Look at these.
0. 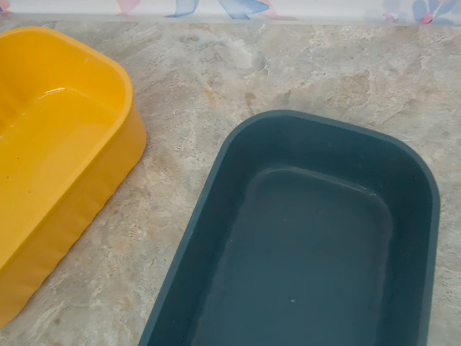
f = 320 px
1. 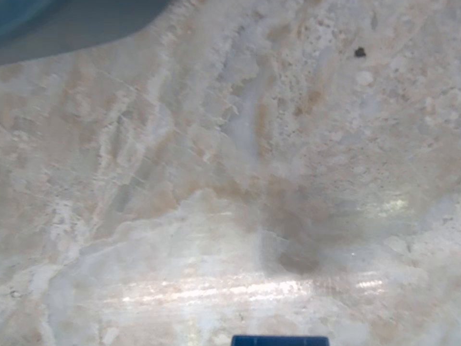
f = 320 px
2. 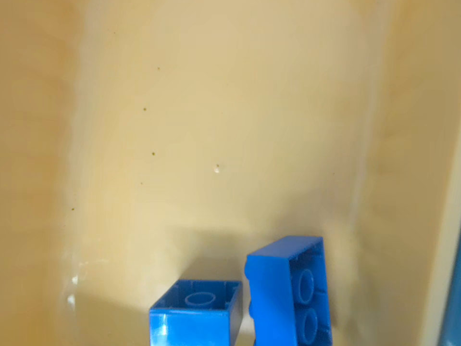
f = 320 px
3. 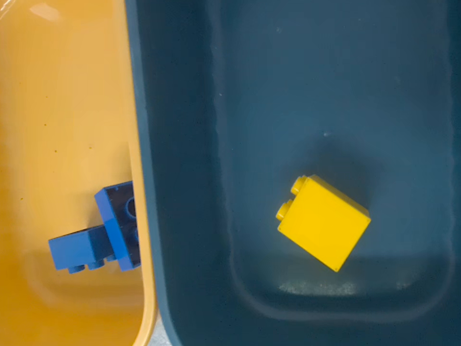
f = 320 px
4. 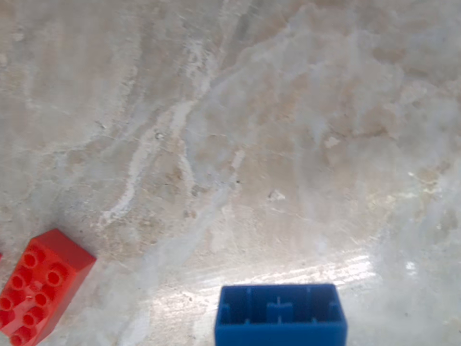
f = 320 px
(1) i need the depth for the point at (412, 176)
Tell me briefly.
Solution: About 16.7 centimetres.
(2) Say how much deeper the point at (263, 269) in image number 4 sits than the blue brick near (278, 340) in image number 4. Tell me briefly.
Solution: by 12.0 centimetres
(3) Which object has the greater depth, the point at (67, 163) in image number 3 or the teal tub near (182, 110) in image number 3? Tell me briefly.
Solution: The point at (67, 163) in image number 3, I'd say.
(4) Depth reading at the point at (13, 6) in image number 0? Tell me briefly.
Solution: It's roughly 48.0 centimetres from the lens.
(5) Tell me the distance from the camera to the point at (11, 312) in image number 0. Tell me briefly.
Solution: 27.5 centimetres.
